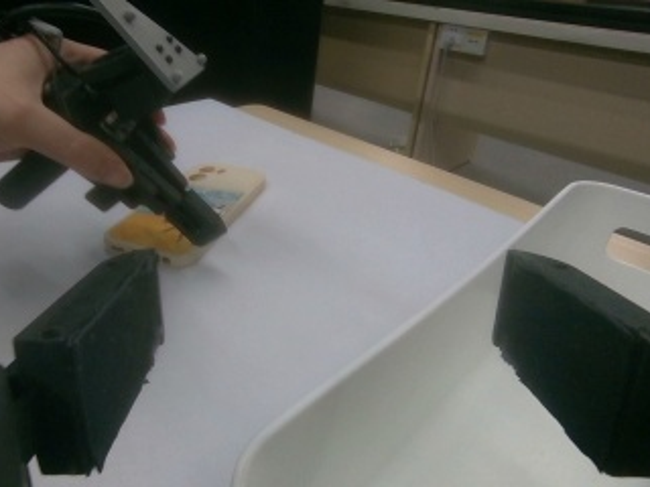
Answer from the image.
* **larger camera distance the case at pixel (230, 187) or the point at (108, 118):** case at pixel (230, 187)
* **the point at (644, 151) to the case at pixel (230, 187) straight line (metres):** 1.481
* **distance camera to the point at (250, 31) (metres):** 1.534
* **the point at (626, 382) compared to the point at (644, 151), nearer:** point at (626, 382)
* **estimated depth of the point at (171, 412) (metres):** 0.221
* **distance from camera to the point at (17, 128) (metres):** 0.218
* **depth to the point at (374, 120) (metres):** 2.566
